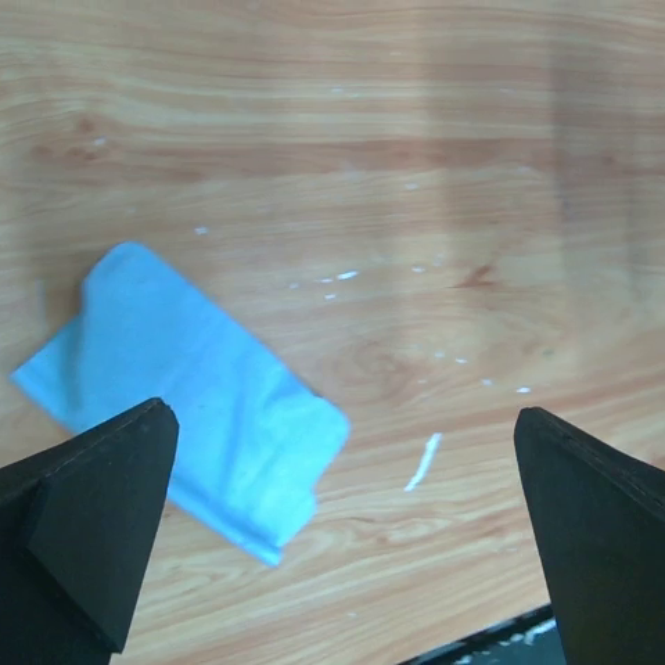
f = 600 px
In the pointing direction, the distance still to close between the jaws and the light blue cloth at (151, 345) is 7 cm.
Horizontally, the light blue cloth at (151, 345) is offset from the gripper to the left.
